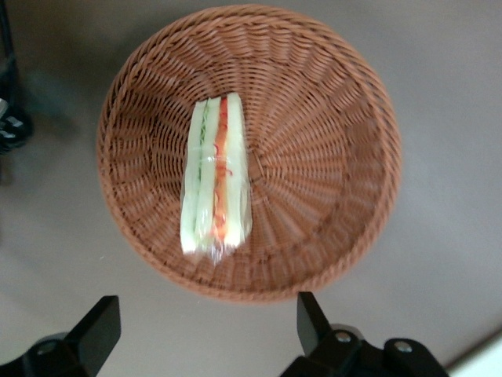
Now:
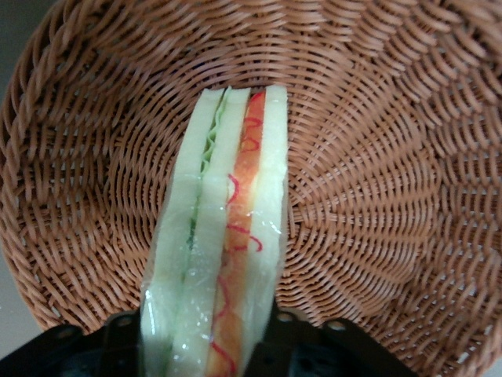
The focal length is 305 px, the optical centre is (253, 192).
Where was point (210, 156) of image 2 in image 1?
[204, 137]
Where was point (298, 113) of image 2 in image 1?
[250, 103]
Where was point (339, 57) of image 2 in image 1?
[266, 67]
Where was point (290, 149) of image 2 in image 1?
[250, 124]
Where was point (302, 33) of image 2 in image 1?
[243, 58]
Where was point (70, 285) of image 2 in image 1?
[144, 225]
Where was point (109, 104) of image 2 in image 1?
[146, 119]
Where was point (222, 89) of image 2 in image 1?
[205, 100]
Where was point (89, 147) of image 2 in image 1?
[139, 146]
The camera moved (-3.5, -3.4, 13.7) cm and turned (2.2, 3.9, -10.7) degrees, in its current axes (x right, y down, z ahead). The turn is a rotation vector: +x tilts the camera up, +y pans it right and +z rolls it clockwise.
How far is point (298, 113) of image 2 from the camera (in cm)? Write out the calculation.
In image 1: (250, 103)
Lens distortion: small
With the camera's turn undone = (250, 103) rotated by (-2.2, -3.9, 10.7) degrees = (245, 114)
Disparity in x = 245 - 298 = -53 px
Pixels from centre = 245 - 253 = -8 px
Depth = (focal length * move right - pixels from centre * move ahead) / disparity = (305 * (-3.5) - (-8) * 13.7) / (-53) = (-1067.5 - (-109.6)) / (-53) = -957.9 / (-53) = 18.1 cm
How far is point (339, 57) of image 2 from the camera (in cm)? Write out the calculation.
In image 1: (266, 67)
Lens distortion: small
With the camera's turn undone = (266, 67) rotated by (-2.2, -3.9, 10.7) degrees = (267, 83)
Disparity in x = 267 - 339 = -72 px
Pixels from centre = 267 - 253 = 14 px
Depth = (focal length * move right - pixels from centre * move ahead) / disparity = (305 * (-3.5) - 14 * 13.7) / (-72) = (-1067.5 - 191.8) / (-72) = -1259.3 / (-72) = 17.5 cm
